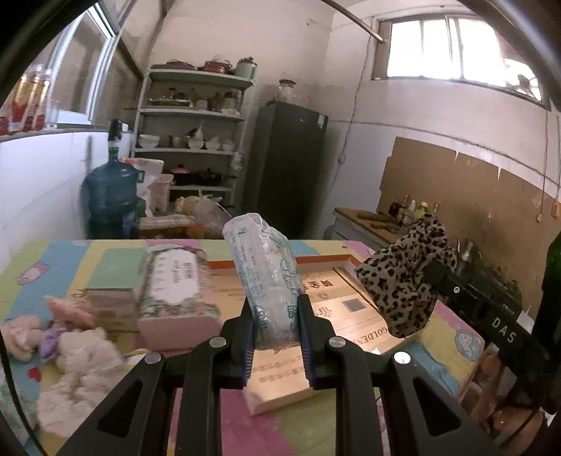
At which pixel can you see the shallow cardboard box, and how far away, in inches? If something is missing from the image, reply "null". <351, 330>, 11.1in
